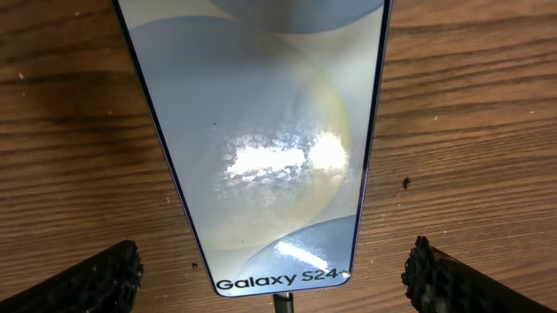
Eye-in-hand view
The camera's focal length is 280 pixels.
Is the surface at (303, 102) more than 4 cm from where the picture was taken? Yes.
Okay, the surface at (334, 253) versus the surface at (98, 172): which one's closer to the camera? The surface at (98, 172) is closest.
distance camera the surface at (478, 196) 14.0 cm or so.
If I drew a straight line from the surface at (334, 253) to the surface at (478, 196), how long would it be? They're about 7.7 cm apart.
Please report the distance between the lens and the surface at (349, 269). Maybe 14.9 cm.
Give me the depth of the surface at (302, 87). Its depth is about 9.0 cm.
